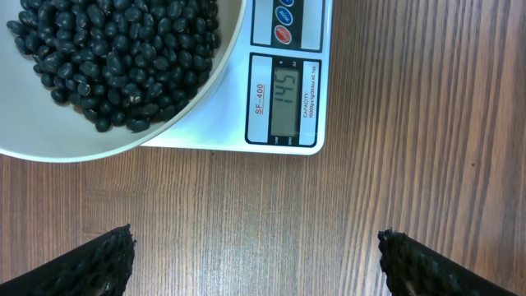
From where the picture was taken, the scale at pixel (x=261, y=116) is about 0.199 m away.
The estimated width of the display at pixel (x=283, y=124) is 0.019 m.
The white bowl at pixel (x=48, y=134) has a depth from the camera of 0.146 m.
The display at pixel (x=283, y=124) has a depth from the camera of 0.202 m.
